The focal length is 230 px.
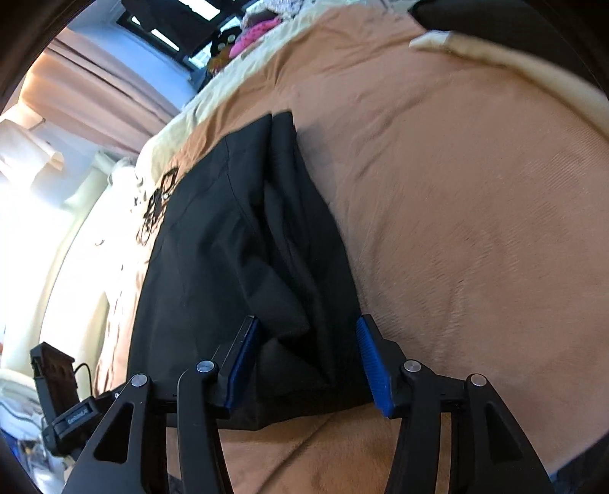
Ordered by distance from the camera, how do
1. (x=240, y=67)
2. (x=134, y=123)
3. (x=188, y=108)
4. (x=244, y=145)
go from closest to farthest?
(x=244, y=145), (x=240, y=67), (x=188, y=108), (x=134, y=123)

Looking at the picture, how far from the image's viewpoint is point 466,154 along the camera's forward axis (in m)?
0.120

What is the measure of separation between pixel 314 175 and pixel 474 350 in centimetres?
18.7

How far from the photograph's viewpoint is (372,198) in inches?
6.05

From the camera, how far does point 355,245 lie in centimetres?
14.6

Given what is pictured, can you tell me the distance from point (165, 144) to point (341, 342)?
120.5 cm

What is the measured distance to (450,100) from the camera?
0.466 feet

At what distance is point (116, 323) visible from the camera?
2.020ft

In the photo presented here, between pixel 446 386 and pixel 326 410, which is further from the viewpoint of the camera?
pixel 326 410

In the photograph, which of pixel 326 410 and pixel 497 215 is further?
pixel 326 410

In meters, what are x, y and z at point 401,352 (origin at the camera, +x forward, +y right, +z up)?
(0.078, 0.036, -0.035)

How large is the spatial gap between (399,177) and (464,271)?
0.080 meters

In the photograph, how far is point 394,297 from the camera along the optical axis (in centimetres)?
11.8

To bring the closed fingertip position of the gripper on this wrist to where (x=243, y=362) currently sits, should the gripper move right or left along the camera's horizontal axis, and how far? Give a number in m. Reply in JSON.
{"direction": "left", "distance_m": 0.025}

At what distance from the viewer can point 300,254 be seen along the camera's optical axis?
14.7 centimetres

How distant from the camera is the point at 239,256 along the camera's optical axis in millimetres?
143

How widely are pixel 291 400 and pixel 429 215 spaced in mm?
132

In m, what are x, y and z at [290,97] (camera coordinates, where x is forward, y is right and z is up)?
(0.402, -0.037, 0.339)

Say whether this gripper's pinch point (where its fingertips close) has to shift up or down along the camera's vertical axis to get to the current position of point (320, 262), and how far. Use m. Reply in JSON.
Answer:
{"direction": "up", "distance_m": 0.035}

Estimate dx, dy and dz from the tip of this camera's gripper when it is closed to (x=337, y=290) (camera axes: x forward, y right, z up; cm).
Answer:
(0.7, 1.6, 1.8)

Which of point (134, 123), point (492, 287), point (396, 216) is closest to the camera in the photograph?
point (492, 287)

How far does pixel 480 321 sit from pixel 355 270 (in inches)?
3.11

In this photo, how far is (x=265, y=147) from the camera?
0.613ft

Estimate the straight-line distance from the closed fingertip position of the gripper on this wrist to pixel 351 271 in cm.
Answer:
4.1

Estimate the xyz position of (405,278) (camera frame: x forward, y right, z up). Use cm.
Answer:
(11.8, 5.3, -1.0)

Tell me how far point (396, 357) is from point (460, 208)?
0.305 feet

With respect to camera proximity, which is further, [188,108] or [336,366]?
[188,108]
